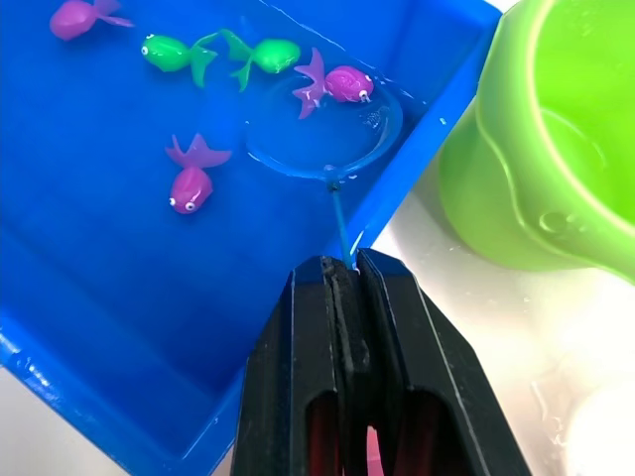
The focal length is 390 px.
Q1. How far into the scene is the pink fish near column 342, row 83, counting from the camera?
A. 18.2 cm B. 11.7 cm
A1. A

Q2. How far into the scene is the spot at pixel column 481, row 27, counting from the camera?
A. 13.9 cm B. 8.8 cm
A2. A

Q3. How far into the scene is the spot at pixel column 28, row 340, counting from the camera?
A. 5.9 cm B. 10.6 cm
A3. B

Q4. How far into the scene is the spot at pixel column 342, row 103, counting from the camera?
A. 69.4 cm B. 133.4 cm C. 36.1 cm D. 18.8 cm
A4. D

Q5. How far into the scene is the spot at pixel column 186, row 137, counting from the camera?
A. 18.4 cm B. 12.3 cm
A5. A

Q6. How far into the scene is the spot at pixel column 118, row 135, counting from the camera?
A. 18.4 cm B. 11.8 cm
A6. A

